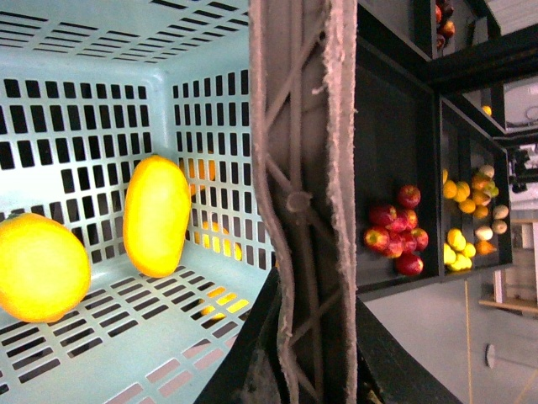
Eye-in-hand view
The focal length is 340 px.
How wide is the mango where the fingers would close on it?
=> approx. 5.8 centimetres
What's the distance from my viewpoint to the handle?
=> approx. 6.9 centimetres
Along its longest axis, how long is the mango?
=> approx. 10.8 centimetres
